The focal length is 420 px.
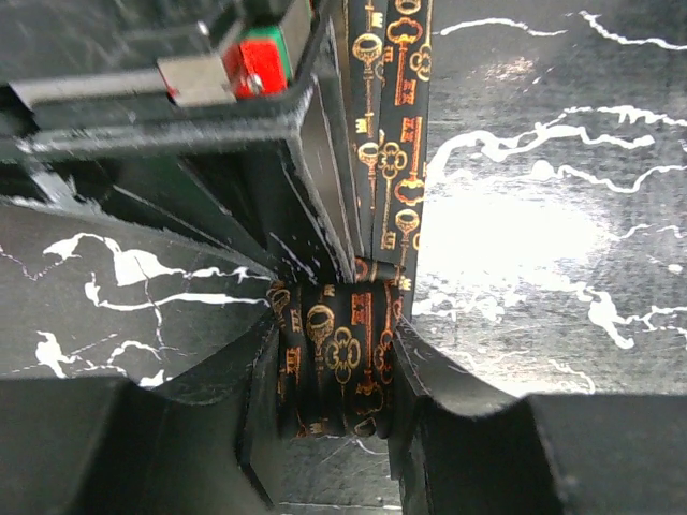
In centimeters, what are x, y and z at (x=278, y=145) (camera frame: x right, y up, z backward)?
(-1.1, 1.9, -6.8)

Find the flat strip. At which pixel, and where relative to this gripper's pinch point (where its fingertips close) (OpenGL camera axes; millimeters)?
[392,129], offset (18, 65, 4)

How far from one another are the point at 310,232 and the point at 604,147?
11.8 centimetres

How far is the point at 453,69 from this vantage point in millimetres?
153

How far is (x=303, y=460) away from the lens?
0.513 ft

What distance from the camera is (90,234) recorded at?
159 millimetres

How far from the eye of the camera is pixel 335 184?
3.73 inches

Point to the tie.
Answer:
[341, 354]

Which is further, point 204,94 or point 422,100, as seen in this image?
point 422,100

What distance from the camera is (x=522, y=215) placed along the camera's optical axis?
153 mm

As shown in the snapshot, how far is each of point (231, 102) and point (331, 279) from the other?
64mm

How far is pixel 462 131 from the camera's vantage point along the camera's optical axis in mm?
153

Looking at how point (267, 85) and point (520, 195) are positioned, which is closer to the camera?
point (267, 85)

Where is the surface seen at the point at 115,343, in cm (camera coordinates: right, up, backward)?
(-8.8, -3.2, -16.0)

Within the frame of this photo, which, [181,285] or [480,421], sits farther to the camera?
[181,285]

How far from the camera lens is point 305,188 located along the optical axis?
78mm

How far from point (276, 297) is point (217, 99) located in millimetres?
67

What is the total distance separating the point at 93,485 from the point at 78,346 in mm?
157

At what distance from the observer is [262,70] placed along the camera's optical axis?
0.217 feet
